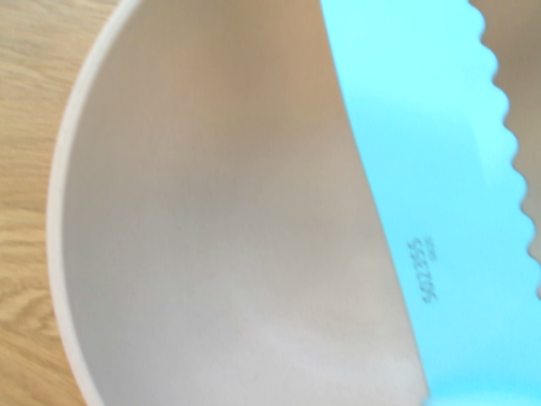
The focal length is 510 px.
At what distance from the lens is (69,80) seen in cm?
21.8

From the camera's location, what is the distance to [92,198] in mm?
148

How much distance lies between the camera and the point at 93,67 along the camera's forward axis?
0.132 metres

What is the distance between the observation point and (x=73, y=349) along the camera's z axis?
0.135 meters

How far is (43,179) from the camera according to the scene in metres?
0.222

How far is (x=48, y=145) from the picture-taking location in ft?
0.723

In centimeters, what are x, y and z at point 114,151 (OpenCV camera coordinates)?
(-4.6, -1.4, 15.2)

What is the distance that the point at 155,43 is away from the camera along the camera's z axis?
14.6cm

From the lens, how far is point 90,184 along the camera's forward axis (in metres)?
0.145

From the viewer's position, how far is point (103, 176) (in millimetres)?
150
